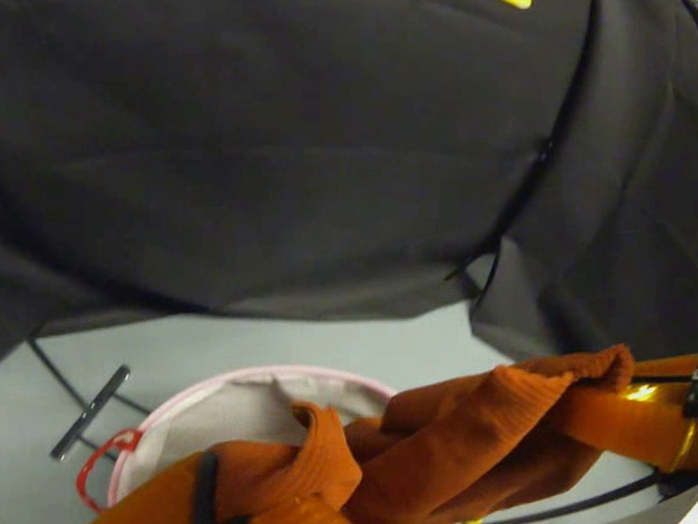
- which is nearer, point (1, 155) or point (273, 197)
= point (1, 155)
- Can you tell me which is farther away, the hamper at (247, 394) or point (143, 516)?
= hamper at (247, 394)
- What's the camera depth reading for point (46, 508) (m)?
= 0.485
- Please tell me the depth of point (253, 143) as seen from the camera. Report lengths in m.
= 0.640
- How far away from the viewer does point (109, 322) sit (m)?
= 0.887
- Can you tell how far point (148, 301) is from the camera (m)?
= 0.906
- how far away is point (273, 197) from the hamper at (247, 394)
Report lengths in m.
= 0.445
